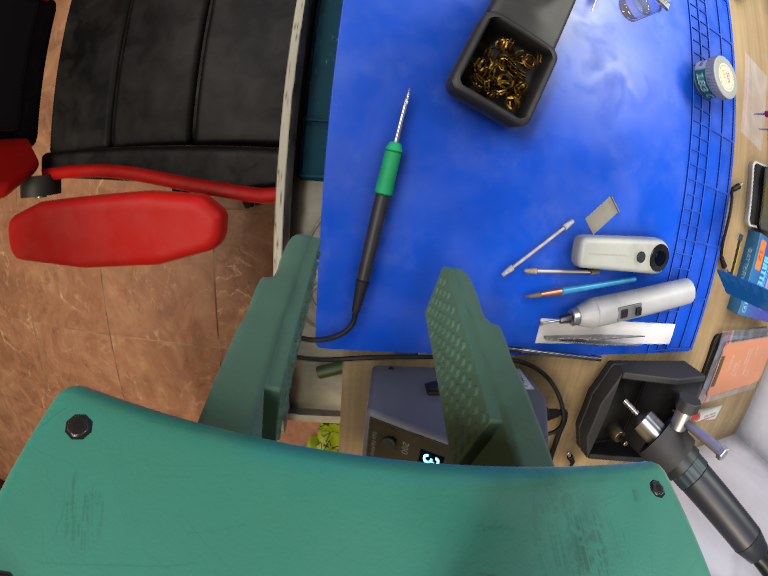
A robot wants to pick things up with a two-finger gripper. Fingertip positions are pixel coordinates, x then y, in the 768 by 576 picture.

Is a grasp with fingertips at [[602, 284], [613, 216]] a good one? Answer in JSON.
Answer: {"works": true}

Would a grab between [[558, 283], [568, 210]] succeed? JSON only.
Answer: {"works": false, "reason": "slips"}

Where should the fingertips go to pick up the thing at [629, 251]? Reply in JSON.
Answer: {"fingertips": [[614, 281], [622, 222]]}

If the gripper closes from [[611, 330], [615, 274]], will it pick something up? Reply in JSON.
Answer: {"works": true}

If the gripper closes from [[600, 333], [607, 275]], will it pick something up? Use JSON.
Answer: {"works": true}

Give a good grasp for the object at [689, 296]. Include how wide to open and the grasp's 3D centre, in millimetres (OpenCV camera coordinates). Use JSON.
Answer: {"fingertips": [[617, 324], [621, 277]], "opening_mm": 44, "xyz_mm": [203, 12, 280]}

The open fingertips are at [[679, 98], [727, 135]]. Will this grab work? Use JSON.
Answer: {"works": false, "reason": "misses"}

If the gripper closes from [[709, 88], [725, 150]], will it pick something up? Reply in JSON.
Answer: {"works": false, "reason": "finger_hits_object"}

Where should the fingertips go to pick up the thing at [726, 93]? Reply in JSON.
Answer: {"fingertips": [[697, 47], [714, 111]]}

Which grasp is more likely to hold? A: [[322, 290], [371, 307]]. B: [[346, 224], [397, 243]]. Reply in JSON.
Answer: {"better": "B", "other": "off_balance"}

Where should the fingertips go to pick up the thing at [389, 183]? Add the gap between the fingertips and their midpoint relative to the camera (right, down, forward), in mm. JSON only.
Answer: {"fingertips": [[350, 220], [397, 237]], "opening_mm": 34, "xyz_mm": [-7, -39, 250]}

